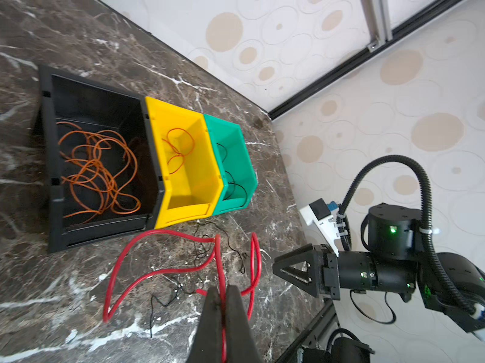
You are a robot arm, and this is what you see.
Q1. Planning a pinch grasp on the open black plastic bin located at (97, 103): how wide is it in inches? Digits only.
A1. 4.7

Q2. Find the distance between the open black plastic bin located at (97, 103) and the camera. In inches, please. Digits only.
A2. 11.0

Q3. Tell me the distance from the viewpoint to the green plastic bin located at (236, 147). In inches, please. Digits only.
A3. 18.9

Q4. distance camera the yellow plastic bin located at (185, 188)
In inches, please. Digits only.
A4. 15.8

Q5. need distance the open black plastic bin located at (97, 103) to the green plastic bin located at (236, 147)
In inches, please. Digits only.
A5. 11.3

